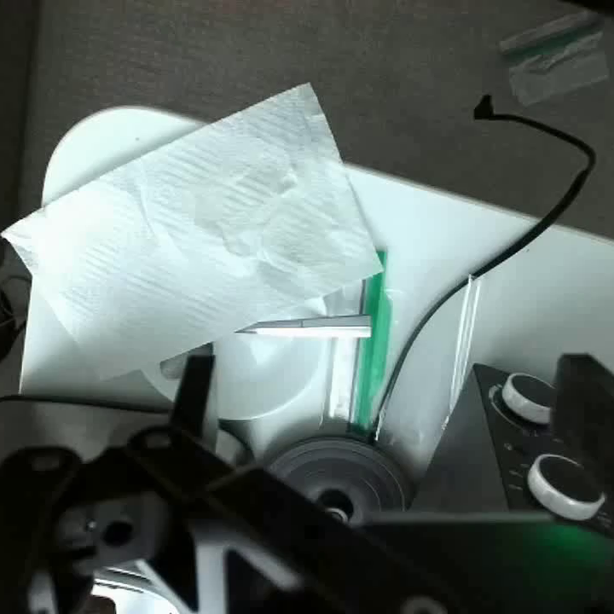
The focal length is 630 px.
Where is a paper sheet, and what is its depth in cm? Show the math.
Pixel: (212, 235)
Opposite edges: (47, 301), (346, 176)
Size in the image = √((346 − 47)² + (301 − 176)²) = 324 px
Actual size ≈ 27.3 cm
Distance from the camera = focal length × actual size ÷ size in the image = 630 × 27.3 ÷ 324 = 53.1 cm
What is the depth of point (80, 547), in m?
0.11
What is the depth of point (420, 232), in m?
0.49
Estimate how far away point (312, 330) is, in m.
0.52
